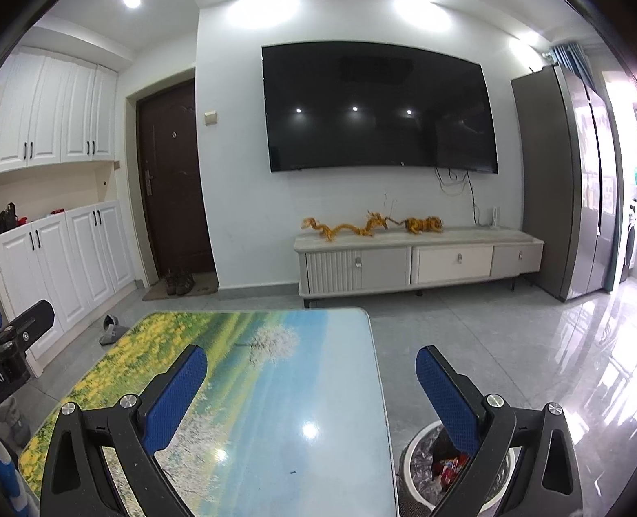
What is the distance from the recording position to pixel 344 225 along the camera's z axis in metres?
1.46

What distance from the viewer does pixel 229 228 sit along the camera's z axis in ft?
5.16

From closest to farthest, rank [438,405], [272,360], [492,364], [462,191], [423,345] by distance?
1. [438,405]
2. [272,360]
3. [492,364]
4. [423,345]
5. [462,191]

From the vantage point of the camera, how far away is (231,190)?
1.50m

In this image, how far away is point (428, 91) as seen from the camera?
1.25 meters

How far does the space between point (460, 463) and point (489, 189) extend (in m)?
1.79

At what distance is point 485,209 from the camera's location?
155.6 cm

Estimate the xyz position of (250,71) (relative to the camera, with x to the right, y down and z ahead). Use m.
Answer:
(-0.430, -1.238, 1.261)

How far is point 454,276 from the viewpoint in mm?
1387

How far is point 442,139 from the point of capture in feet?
4.44

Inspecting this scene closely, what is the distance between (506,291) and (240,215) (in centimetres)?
194.4

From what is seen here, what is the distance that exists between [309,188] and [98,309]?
196.9cm

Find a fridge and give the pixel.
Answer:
[569,188]

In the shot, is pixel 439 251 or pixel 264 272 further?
pixel 264 272

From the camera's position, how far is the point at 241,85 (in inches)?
50.82

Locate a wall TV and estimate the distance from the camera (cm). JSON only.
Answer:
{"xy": [377, 111], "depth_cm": 130.2}

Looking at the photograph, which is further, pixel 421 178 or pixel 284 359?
pixel 421 178

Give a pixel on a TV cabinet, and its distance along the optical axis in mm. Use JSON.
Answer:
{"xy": [418, 258], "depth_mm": 1345}

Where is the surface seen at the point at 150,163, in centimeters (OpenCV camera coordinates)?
(-166.4, -99.2, 197.8)

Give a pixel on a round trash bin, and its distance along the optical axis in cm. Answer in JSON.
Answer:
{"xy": [438, 469], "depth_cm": 35.3}

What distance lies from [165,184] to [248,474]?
253.3 centimetres
